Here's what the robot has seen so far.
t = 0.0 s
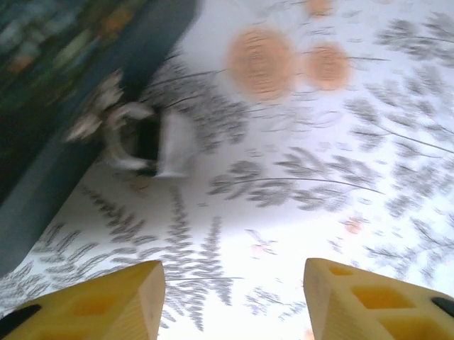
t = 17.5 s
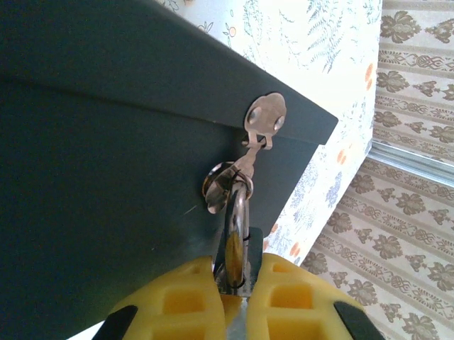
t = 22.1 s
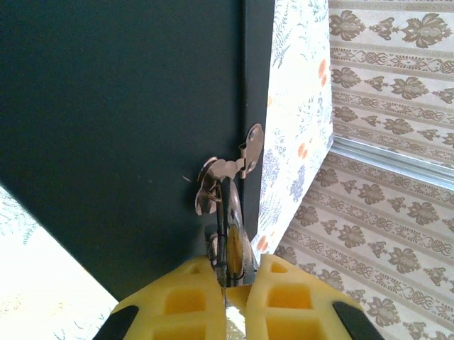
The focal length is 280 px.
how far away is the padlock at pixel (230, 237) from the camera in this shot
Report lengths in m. 0.089 meters
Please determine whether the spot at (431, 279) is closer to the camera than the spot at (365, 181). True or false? true
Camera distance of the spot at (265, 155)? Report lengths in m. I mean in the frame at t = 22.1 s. 0.503 meters
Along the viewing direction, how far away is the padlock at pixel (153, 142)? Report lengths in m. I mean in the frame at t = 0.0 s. 0.115 meters
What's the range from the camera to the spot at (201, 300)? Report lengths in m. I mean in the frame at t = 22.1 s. 0.070 meters
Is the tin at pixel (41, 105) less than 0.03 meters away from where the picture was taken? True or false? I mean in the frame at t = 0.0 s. false
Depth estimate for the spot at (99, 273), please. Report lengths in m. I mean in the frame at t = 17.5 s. 0.075 meters
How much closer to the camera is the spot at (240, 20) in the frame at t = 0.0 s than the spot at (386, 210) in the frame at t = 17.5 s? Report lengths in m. 0.634 meters
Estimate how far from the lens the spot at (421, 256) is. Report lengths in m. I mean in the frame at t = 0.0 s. 0.183 meters
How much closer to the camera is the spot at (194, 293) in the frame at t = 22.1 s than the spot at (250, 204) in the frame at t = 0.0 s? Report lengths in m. 0.082 meters
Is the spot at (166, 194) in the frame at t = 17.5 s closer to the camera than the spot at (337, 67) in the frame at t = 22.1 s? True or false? true
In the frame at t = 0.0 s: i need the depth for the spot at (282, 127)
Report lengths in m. 0.157 meters
